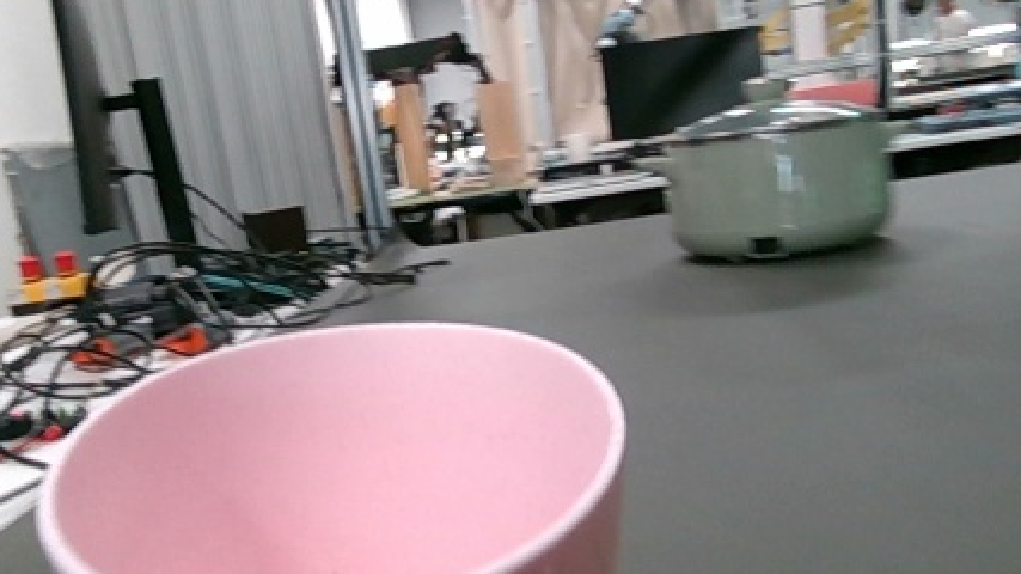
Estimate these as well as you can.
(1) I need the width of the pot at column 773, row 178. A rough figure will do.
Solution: From the image, the width of the pot at column 773, row 178 is estimated at 0.23 m.
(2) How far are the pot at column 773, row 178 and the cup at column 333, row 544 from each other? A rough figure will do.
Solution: From the pot at column 773, row 178 to the cup at column 333, row 544 it is 0.92 m.
